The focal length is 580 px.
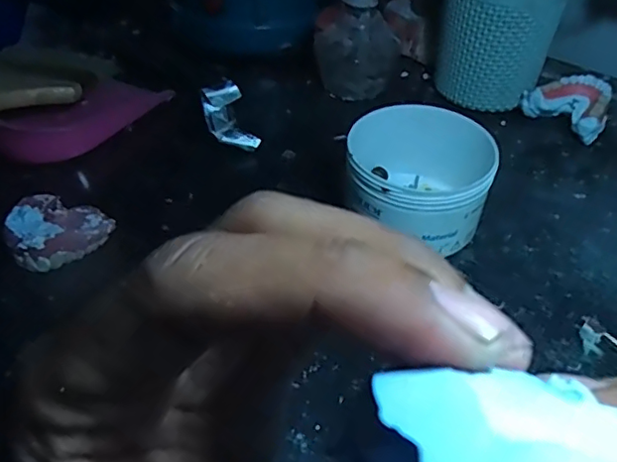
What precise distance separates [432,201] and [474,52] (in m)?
0.184

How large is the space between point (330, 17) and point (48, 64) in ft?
0.795

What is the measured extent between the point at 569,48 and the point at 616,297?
0.309m

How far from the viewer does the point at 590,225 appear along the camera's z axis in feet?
1.306

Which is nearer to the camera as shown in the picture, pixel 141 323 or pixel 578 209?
pixel 141 323

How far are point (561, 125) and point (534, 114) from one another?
0.027 m

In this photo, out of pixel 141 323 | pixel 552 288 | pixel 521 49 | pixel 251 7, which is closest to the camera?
pixel 141 323

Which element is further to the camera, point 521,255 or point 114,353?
point 521,255

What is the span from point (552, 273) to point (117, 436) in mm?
321

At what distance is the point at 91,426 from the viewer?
0.330 ft

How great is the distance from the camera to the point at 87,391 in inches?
3.81

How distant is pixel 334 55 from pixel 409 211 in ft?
0.647

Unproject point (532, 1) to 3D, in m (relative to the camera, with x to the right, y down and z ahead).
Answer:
(0.165, -0.169, 0.424)

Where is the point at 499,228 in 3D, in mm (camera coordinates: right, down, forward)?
(130, -2, 391)

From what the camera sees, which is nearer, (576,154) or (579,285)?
(579,285)

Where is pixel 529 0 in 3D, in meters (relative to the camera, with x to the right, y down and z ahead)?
(0.163, -0.170, 0.424)

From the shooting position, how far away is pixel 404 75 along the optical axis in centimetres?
54.5

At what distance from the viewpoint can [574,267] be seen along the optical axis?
37.0cm

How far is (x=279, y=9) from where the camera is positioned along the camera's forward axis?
0.535 meters

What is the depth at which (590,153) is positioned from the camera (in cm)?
46.2

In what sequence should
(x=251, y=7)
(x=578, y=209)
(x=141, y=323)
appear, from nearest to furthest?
(x=141, y=323) → (x=578, y=209) → (x=251, y=7)

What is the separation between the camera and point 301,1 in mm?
537

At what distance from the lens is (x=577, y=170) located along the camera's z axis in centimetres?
44.7
